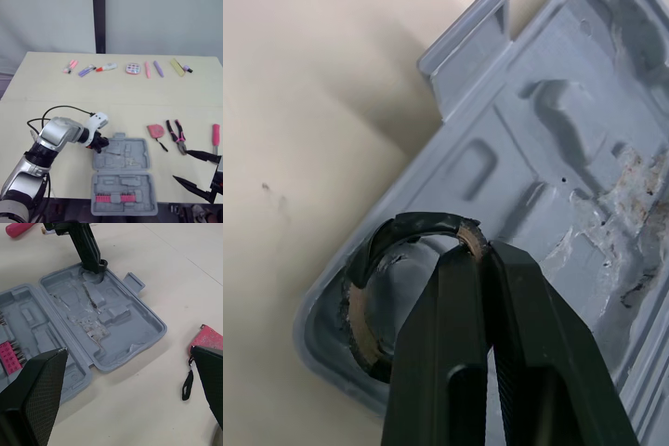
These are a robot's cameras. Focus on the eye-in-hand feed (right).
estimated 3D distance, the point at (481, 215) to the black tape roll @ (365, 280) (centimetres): 5.6
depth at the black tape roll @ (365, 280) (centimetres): 9.0
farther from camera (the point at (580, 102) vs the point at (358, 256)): point at (580, 102)
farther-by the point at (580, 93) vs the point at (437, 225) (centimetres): 5.6
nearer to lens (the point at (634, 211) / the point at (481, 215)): point at (481, 215)
